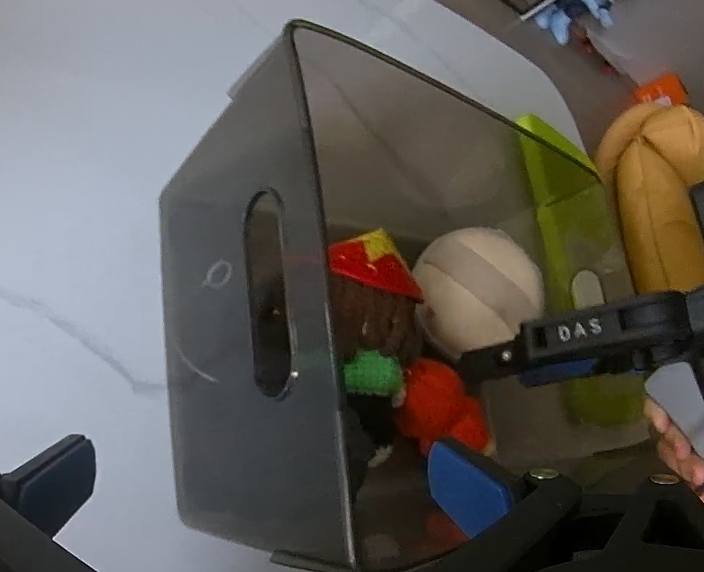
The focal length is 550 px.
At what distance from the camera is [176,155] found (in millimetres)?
317

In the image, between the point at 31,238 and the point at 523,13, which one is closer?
the point at 31,238

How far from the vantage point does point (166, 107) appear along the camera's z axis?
323mm

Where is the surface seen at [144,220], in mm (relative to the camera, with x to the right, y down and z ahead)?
(-113, -37, 290)

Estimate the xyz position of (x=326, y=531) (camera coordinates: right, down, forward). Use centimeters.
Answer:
(-0.6, 7.4, 15.6)

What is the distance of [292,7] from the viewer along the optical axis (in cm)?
44.4

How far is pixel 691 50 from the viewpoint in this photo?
8.445 feet

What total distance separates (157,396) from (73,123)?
0.161 metres

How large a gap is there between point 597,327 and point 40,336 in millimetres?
273

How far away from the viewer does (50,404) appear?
0.227m

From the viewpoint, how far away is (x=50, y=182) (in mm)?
257

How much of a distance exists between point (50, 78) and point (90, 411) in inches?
7.63

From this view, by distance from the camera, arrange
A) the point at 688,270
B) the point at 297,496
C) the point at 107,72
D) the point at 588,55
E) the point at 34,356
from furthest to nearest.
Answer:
the point at 588,55, the point at 688,270, the point at 107,72, the point at 34,356, the point at 297,496

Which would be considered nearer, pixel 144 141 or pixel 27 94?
pixel 27 94

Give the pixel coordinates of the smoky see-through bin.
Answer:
(244, 293)

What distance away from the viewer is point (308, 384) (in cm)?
17.1

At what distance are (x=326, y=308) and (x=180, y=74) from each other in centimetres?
24.6

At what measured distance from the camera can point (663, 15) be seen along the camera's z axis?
231.3cm
